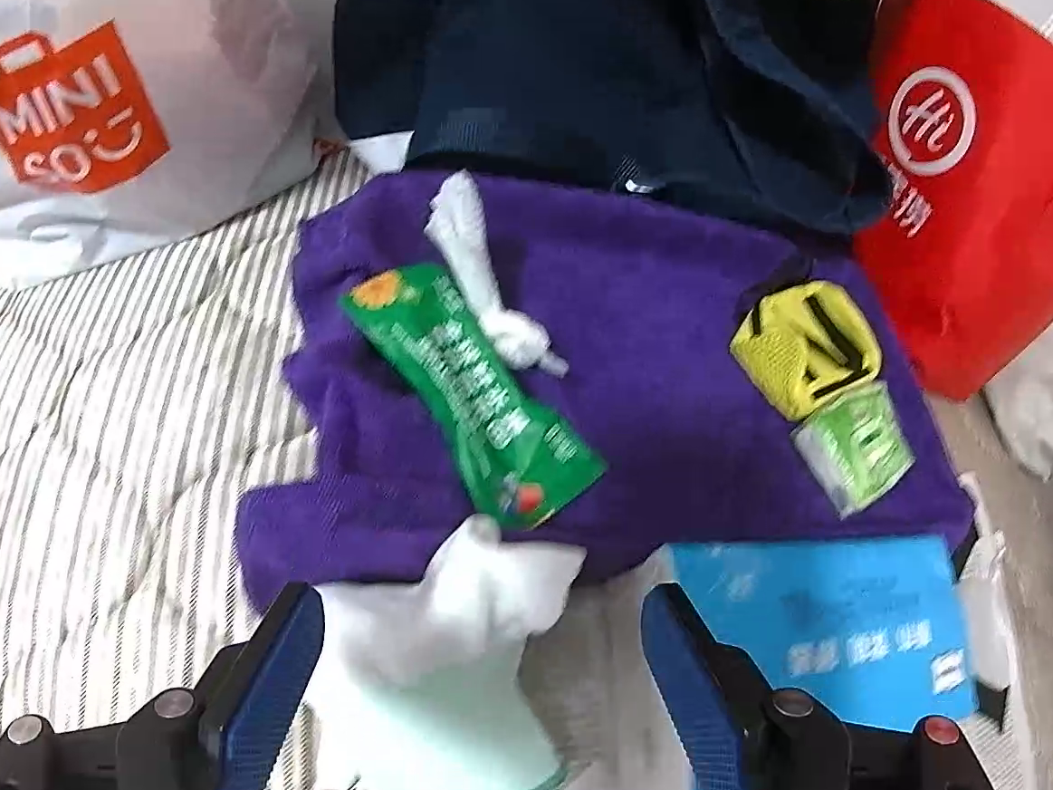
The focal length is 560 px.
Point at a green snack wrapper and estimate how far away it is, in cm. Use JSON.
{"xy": [519, 457], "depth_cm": 22.4}
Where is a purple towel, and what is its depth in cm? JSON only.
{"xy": [639, 290], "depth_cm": 29.9}
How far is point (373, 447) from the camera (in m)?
0.199
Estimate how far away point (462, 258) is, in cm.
23.1
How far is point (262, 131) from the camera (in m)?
0.259
